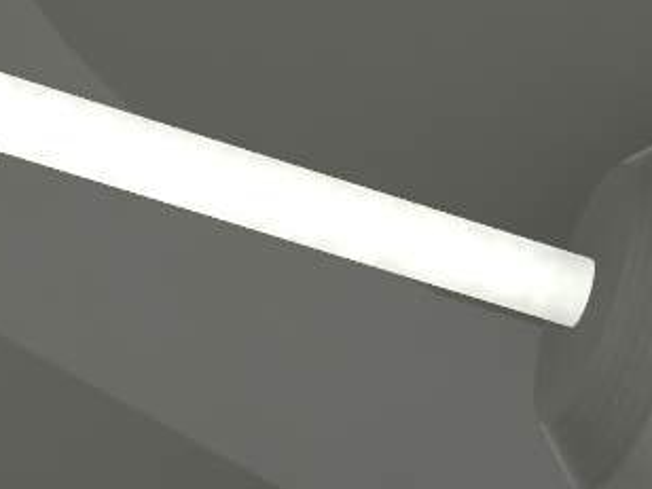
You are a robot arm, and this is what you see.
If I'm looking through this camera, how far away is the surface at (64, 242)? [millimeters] Approx. 93 millimeters.
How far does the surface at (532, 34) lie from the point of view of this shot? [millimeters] Approx. 86 millimeters.
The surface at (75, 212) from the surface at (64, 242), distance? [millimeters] Approx. 2 millimeters.
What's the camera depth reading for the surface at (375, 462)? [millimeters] Approx. 97 millimeters.
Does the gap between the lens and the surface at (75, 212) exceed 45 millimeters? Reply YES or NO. YES.
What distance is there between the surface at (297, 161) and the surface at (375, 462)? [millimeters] Approx. 21 millimeters.
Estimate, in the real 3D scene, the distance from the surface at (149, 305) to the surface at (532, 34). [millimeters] Approx. 29 millimeters.
